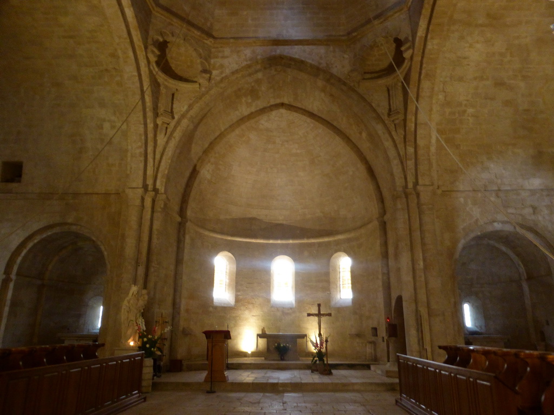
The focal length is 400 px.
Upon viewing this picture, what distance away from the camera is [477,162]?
13641 millimetres

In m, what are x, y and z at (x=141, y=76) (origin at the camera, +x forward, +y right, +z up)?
(13.05, -4.41, 4.27)

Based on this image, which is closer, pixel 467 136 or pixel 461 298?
pixel 467 136

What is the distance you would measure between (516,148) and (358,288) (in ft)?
25.2

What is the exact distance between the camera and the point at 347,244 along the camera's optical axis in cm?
1752

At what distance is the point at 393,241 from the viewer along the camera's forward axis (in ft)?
45.6

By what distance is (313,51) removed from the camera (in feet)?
49.0

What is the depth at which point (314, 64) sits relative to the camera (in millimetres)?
14781

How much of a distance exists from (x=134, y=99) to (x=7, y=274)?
707 cm

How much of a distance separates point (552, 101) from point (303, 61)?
8450mm

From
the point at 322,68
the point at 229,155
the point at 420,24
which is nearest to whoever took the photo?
the point at 420,24

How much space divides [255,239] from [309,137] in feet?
17.1

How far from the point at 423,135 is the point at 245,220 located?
8753mm

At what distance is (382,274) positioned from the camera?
14.6m

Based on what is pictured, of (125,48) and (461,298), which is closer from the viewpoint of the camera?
(125,48)

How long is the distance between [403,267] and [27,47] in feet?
45.3

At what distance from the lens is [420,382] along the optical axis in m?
7.59

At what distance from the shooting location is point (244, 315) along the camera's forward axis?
17.6 meters

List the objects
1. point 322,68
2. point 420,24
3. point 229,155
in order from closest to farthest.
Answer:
point 420,24 < point 322,68 < point 229,155

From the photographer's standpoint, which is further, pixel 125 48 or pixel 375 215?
pixel 375 215

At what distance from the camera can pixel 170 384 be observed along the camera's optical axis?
1083 centimetres

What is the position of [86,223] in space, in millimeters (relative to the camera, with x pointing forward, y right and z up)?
(13711, -6503, -564)

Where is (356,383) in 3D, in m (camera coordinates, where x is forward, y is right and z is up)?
(10.90, 2.15, -4.80)
